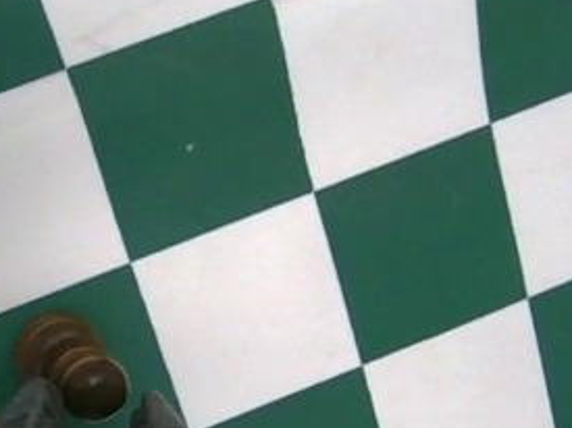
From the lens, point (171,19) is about 6.2 inches away.
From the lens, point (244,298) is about 6.8 inches away.
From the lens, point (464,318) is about 7.5 inches away.
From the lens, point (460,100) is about 7.1 inches away.
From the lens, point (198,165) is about 6.5 inches away.
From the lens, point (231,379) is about 6.9 inches away.
